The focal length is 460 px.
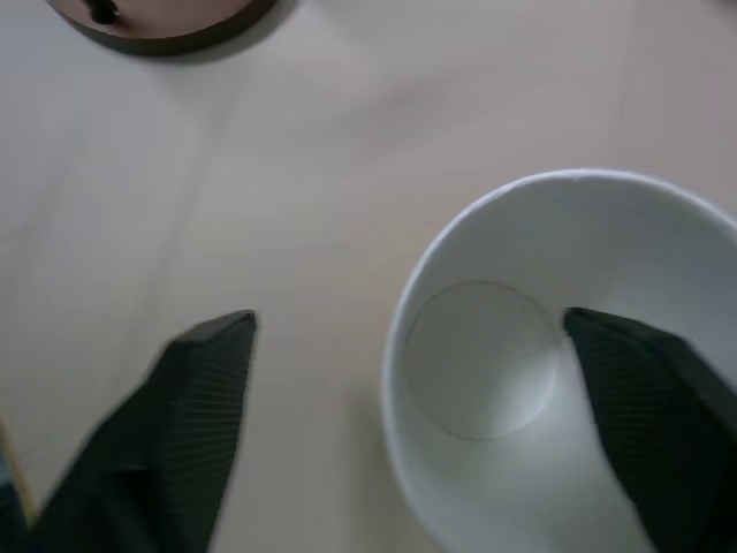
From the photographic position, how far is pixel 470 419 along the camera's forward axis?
0.147 metres

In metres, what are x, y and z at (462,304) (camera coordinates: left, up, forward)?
(-0.034, -0.009, 0.154)

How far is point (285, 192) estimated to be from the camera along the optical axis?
16.6 cm

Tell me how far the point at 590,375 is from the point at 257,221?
0.118 meters

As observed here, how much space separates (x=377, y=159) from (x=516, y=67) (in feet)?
0.220

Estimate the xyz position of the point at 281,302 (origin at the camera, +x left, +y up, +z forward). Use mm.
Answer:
(28, -9, 158)

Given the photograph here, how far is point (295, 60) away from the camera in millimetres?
175

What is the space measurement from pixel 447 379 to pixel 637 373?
0.253ft

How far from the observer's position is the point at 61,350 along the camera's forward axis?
156 mm

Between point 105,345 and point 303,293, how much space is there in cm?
7.1

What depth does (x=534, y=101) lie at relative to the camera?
0.575 feet

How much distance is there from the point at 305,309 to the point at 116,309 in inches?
2.62

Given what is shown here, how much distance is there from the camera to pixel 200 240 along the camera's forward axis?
16.2cm

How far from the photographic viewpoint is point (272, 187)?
0.547 ft

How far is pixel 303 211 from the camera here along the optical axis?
16.5cm

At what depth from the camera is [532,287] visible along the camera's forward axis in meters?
0.147

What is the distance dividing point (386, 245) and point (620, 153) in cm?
9.7

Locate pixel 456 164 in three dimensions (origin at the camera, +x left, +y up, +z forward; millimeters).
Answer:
(-35, 43, 171)
